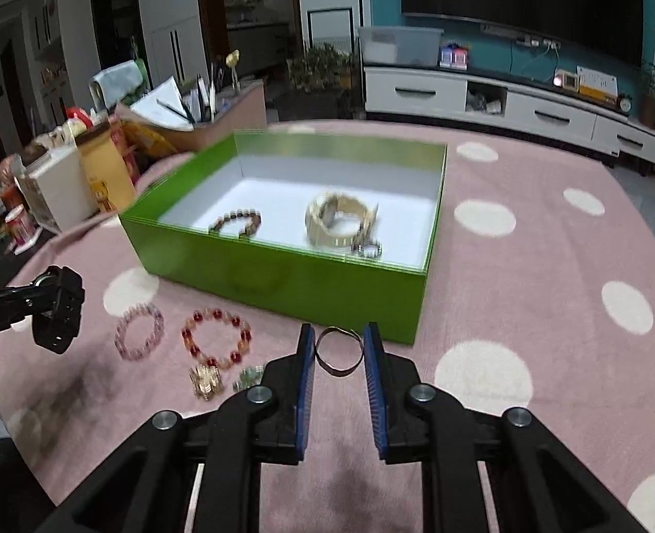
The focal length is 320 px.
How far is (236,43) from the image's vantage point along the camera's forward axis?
99.52 inches

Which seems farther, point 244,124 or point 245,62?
point 245,62

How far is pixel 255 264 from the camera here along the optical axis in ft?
0.706

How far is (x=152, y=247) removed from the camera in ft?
0.854

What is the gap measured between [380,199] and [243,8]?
428.5cm

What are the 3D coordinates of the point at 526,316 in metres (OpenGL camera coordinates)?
(0.162, -0.043, -0.222)

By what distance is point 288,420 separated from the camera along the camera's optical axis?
2.81 inches

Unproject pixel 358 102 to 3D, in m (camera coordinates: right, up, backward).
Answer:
(0.198, 1.072, -1.886)

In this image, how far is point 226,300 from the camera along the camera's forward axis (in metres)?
0.267

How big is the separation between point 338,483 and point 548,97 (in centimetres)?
198.1

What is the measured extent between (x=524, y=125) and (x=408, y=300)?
1.869 m

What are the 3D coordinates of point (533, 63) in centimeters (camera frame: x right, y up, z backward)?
(129.5, 127.6, -139.5)

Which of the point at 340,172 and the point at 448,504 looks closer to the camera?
the point at 448,504

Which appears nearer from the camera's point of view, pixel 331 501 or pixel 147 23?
pixel 331 501

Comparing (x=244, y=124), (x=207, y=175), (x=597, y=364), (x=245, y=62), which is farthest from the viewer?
(x=245, y=62)

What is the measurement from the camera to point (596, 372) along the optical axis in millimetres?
170

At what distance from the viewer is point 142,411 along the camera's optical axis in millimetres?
190

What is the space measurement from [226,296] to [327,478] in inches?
6.60

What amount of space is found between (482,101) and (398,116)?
1.745 ft

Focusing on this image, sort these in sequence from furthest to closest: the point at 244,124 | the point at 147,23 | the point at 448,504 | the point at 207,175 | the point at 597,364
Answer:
the point at 147,23 → the point at 244,124 → the point at 207,175 → the point at 597,364 → the point at 448,504

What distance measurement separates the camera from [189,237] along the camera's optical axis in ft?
0.738

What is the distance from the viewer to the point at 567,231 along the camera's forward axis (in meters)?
0.294

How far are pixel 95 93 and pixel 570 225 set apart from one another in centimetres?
85.1
